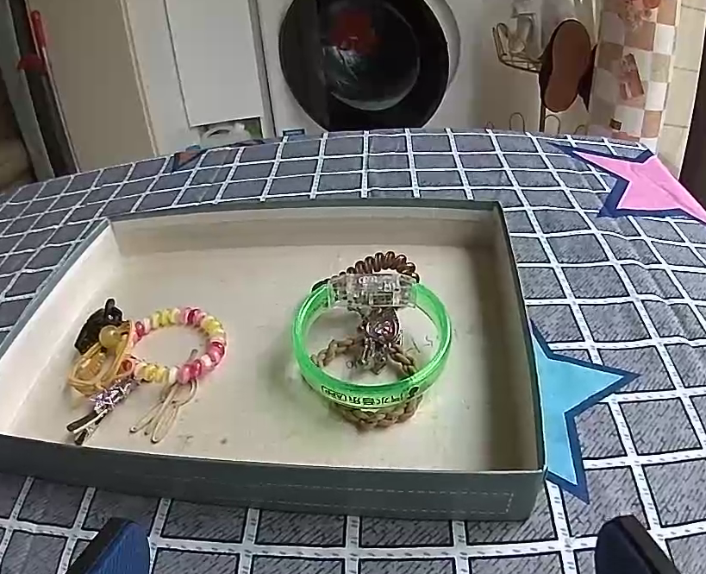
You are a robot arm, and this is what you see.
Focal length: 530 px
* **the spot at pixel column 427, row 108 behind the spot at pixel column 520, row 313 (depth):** 40.3 in
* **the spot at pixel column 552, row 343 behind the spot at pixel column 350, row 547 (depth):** 3.4 in
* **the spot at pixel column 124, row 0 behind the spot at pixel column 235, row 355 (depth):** 29.4 in
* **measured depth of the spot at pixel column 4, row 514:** 8.2 in
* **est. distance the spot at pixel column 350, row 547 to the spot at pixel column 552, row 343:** 6.2 in
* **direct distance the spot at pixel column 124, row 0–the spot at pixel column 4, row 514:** 47.0 in
